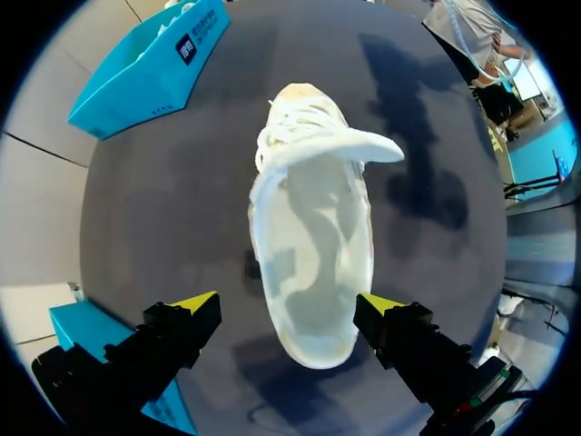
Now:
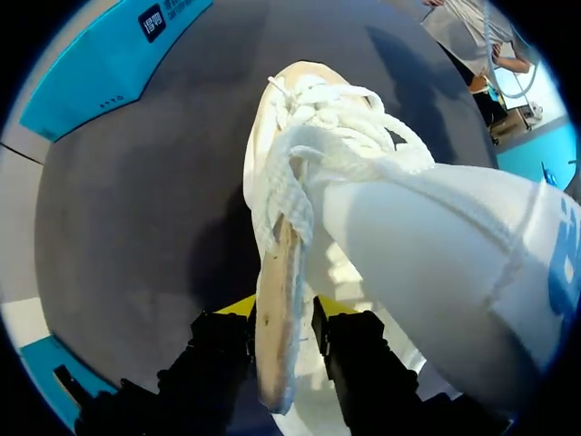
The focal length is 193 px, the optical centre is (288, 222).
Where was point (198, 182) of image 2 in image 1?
[233, 163]
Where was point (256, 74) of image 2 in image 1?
[270, 87]
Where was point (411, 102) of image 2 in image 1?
[394, 97]
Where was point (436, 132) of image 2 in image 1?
[416, 120]
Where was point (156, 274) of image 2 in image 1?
[199, 224]
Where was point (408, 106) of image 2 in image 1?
[389, 101]
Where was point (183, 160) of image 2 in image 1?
[222, 149]
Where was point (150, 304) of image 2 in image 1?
[191, 247]
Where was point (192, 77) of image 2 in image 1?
[224, 92]
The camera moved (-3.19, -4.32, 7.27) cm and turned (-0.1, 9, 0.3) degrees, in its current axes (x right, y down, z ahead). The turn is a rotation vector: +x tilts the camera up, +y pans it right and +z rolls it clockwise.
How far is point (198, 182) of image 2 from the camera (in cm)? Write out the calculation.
Same point in image 1: (233, 163)
Lens distortion: too large to triangulate
Depth by eye: about 14.7 cm
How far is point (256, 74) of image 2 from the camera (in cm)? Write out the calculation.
Same point in image 1: (270, 87)
Lens distortion: too large to triangulate
Depth by eye: about 16.2 cm
